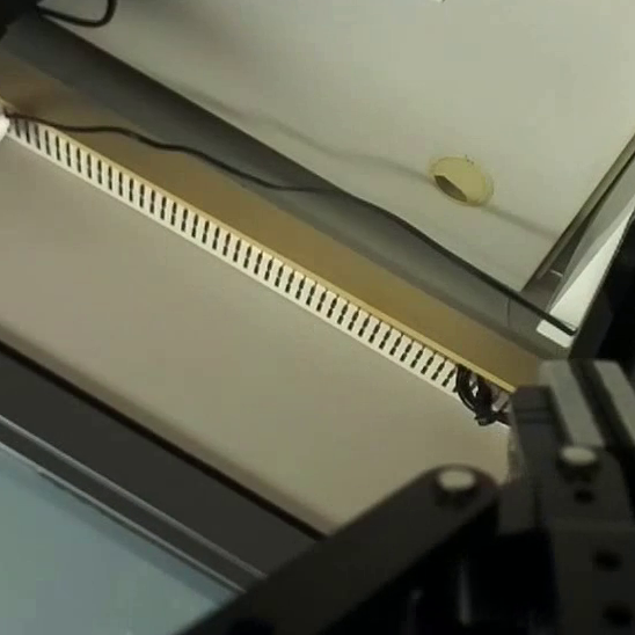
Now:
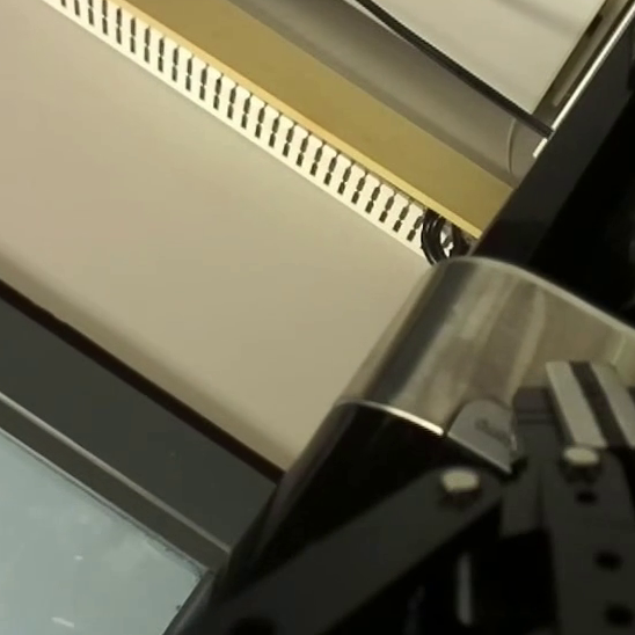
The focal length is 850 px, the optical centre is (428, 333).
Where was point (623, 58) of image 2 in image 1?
[602, 300]
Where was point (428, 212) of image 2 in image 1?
[457, 366]
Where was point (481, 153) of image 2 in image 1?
[486, 316]
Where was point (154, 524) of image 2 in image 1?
hidden
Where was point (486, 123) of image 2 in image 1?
[488, 297]
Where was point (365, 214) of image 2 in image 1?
[405, 366]
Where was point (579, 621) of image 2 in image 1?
on the gripper
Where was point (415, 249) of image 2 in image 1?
[446, 393]
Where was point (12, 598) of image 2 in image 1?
out of view
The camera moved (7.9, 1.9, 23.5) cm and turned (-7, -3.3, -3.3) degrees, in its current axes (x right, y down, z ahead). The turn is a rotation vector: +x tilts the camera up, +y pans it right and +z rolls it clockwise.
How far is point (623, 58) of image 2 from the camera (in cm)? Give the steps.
In image 1: (602, 300)
Lens distortion: small
Without the rotation = (602, 300) rotated by (7, 3.3, 3.3) degrees = (661, 206)
Parallax in y = 206 − 58 = 148 px
Pixels from centre = 206 − 333 = -127 px
Depth = (focal length × move down − pixels from centre × move ahead) / parallax = (850 × 1.9 − (-127) × 23.5) / 148 = (1615 − (-2984.5)) / 148 = 4599.5 / 148 = 31.1 cm
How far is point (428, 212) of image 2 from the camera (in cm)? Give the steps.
In image 1: (457, 366)
Lens distortion: small
Without the rotation = (457, 366) rotated by (7, 3.3, 3.3) degrees = (507, 265)
Parallax in x = 507 − 428 = 79 px
Pixels from centre = 507 − 428 = 79 px
Depth = (focal length × move right − pixels from centre × move ahead) / parallax = (850 × 7.9 − 79 × 23.5) / 79 = (6715 − 1856.5) / 79 = 4858.5 / 79 = 61.5 cm
